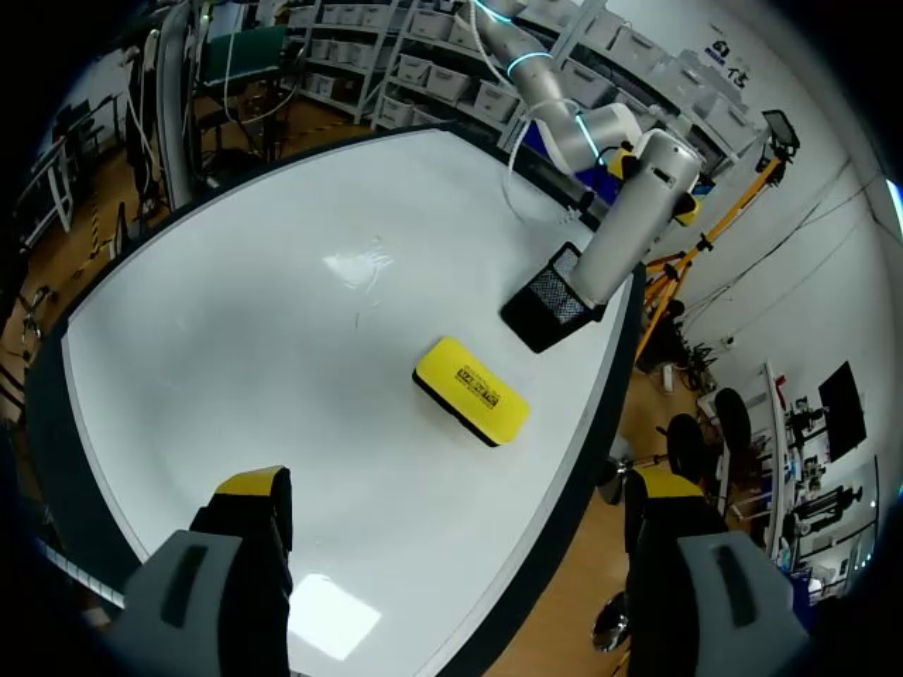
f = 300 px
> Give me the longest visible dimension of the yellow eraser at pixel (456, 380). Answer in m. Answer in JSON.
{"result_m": 0.109}
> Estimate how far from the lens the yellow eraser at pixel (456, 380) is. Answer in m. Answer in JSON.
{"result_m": 0.266}
